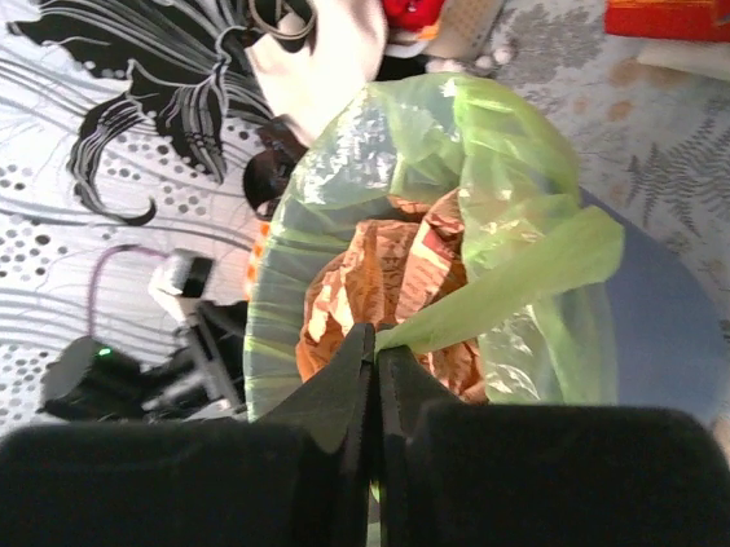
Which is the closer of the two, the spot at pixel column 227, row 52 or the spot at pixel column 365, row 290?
The spot at pixel column 365, row 290.
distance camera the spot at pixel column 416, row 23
55.4 centimetres.
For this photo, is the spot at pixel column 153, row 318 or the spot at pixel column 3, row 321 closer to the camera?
The spot at pixel column 3, row 321.
